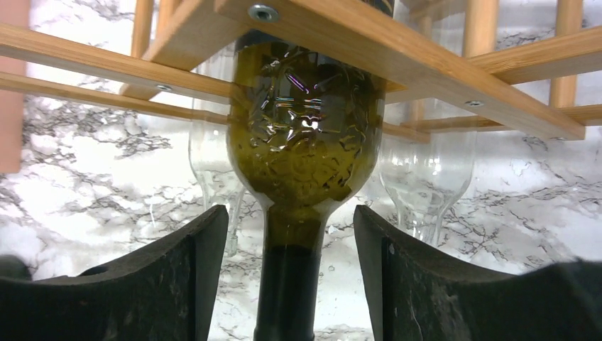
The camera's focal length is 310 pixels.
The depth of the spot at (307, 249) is 14.1 cm.
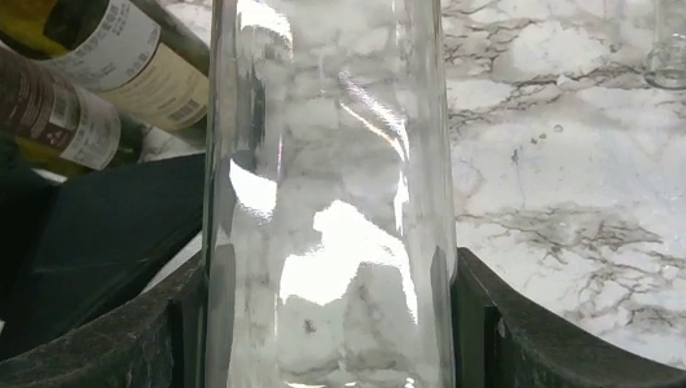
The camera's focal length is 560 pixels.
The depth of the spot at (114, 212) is 17.9 cm.
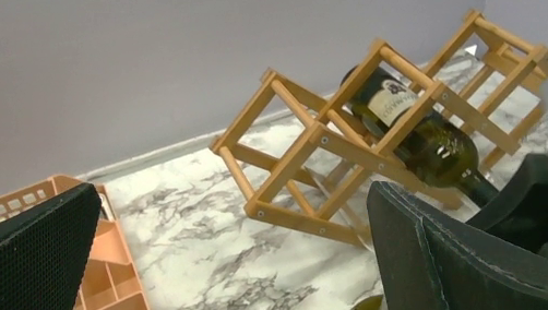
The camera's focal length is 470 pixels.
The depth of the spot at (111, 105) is 73.6 cm.
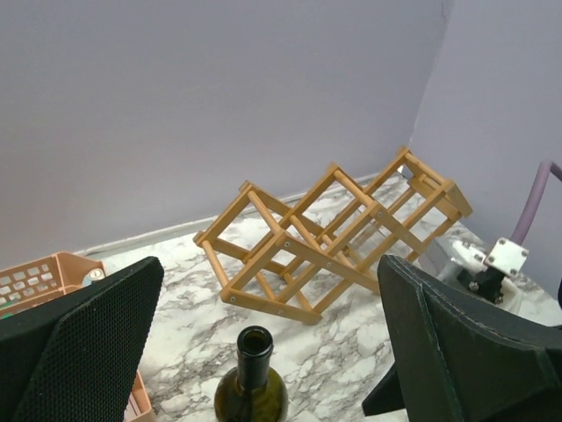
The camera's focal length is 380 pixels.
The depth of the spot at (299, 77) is 76.0 cm.
